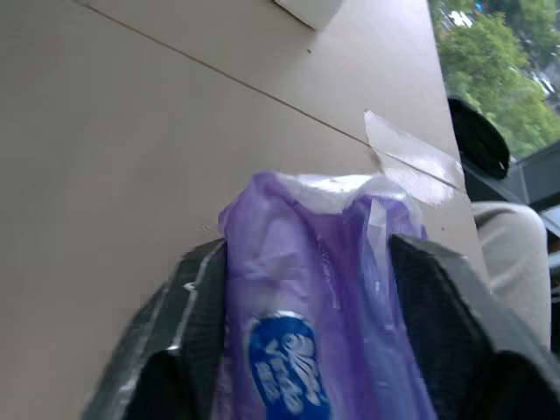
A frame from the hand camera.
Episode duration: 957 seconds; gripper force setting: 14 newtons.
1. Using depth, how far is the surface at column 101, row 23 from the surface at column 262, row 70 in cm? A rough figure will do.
Roughly 10 centimeters.
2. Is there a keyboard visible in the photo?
No, there is not.
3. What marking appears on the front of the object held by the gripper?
A blue patch with white lettering.
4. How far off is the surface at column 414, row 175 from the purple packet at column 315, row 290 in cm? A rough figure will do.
Best guess: 21 centimeters.
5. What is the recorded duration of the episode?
957 seconds.
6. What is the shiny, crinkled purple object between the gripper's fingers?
A plastic packet.
